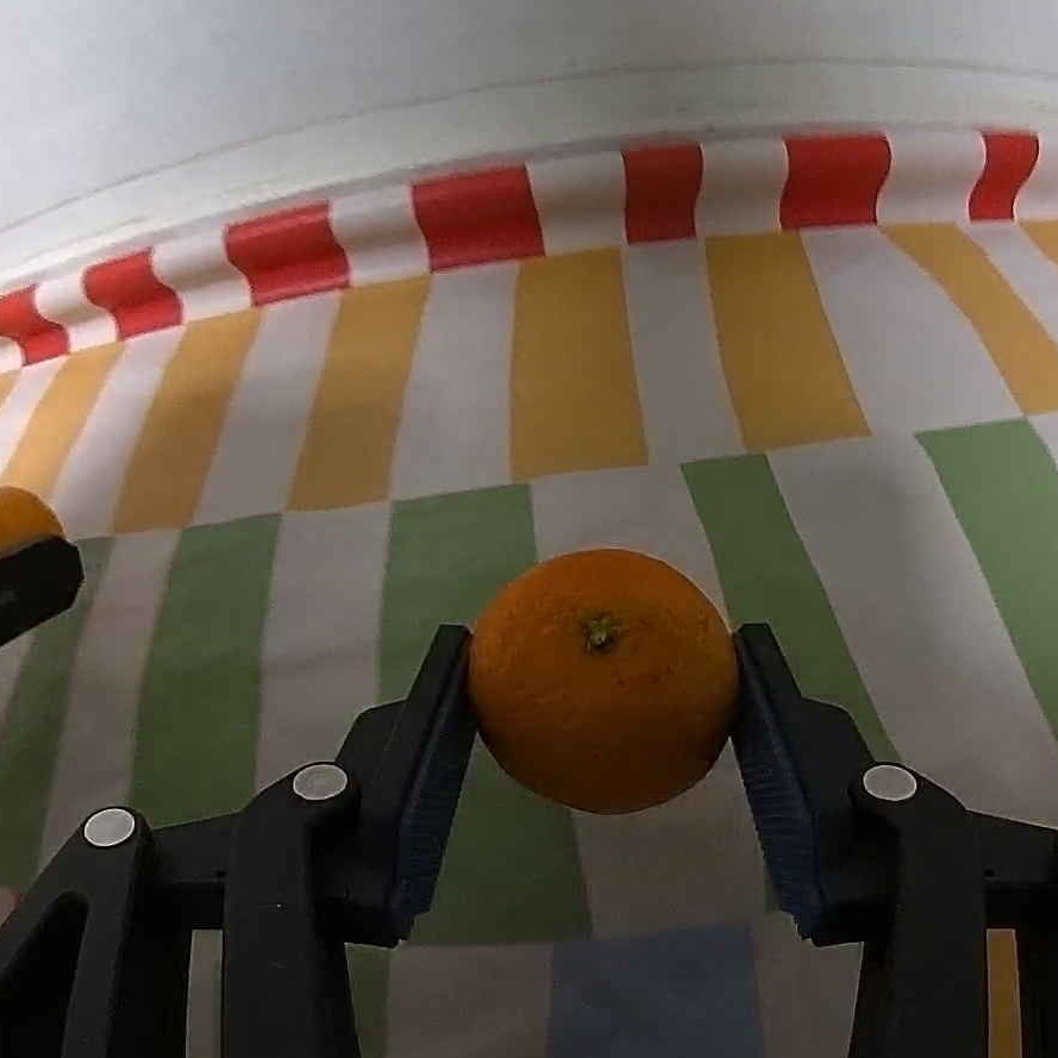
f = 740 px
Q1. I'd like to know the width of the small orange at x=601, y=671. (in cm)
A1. roughly 3.8 cm

